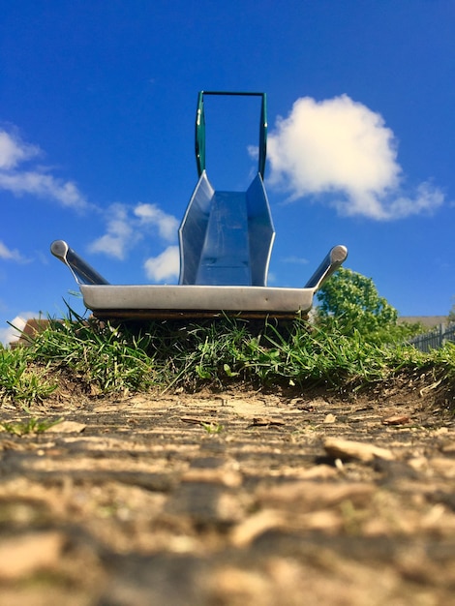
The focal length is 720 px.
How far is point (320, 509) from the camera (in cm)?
171.7
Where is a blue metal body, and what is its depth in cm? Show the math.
Location: (226, 223)
Edges: (224, 285), (231, 93)
Size in pixels = sqrt((231 - 224)^2 + (285 - 93)^2) = 192 px
Actual size: about 120.0 cm
Depth = focal length * actual size / size in pixels = 720 * 120.0 / 192 = 450.0 cm
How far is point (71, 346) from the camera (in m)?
2.95
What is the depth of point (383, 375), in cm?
282.2
